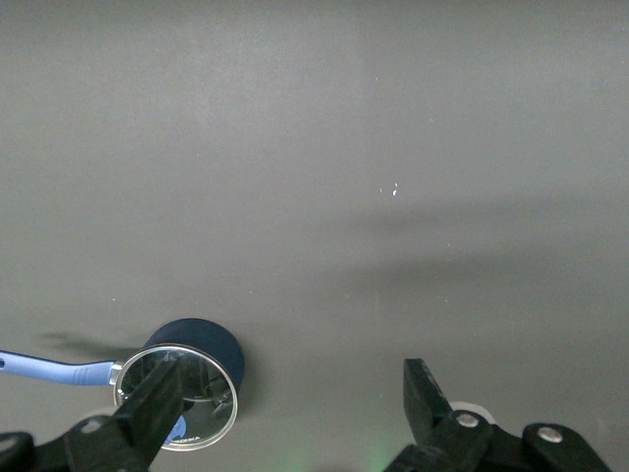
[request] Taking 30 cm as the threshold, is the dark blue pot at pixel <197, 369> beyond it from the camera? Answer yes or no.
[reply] Yes.
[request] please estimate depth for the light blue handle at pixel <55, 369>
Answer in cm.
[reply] About 50.4 cm.
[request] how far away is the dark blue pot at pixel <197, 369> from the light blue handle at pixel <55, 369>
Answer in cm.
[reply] About 18.4 cm.
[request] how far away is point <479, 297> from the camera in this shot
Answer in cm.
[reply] About 56.6 cm.
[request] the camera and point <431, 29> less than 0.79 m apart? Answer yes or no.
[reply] Yes.
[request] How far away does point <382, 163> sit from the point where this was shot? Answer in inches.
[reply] About 20.3 in.
